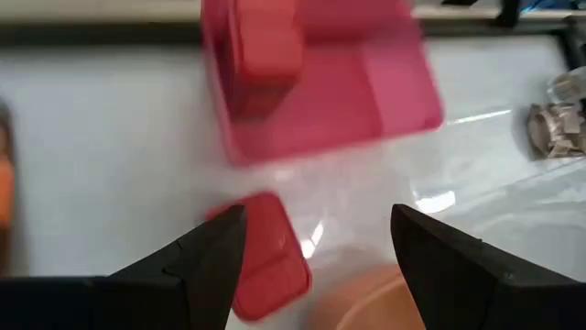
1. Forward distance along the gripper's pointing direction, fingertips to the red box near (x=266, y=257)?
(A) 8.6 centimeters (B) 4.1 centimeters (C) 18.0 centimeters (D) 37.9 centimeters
(B) 4.1 centimeters
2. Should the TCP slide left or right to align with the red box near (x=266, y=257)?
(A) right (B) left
(B) left
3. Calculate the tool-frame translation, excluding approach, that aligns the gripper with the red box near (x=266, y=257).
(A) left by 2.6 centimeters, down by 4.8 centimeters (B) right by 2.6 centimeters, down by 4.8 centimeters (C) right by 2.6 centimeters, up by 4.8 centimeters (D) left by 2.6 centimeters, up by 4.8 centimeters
(A) left by 2.6 centimeters, down by 4.8 centimeters
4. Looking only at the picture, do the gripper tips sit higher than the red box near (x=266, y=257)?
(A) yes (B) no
(A) yes
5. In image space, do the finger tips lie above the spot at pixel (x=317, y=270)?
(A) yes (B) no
(A) yes
